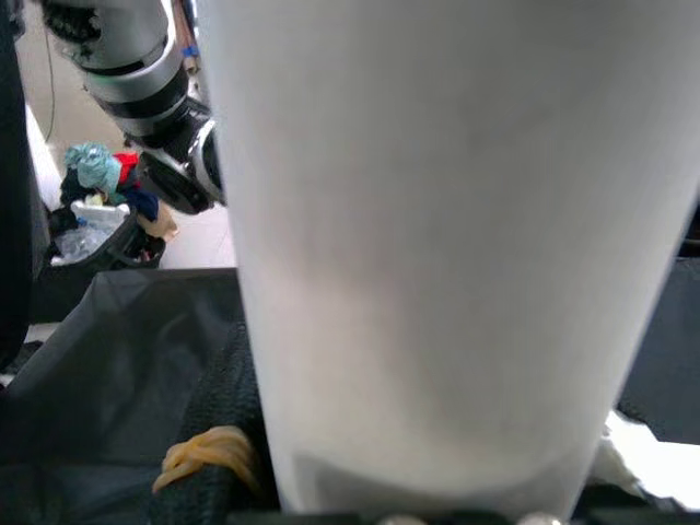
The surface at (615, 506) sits 62 millimeters from the camera.
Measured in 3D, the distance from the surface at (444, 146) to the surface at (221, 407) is 53 millimeters.
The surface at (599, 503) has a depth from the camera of 65 millimeters.
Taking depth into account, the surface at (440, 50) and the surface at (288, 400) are 48 millimeters apart.
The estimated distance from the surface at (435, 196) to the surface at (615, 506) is 54 millimeters.
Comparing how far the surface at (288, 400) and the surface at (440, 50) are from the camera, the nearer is the surface at (440, 50).
